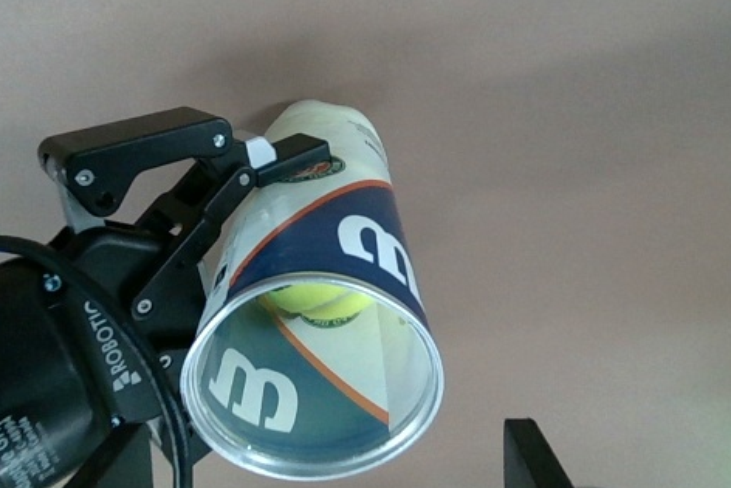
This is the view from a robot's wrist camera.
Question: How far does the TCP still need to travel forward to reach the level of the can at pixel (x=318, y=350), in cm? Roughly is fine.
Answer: 7cm.

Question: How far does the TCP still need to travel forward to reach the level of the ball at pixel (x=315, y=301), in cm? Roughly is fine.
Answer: 7cm.

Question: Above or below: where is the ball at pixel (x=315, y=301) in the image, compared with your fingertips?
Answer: Above.

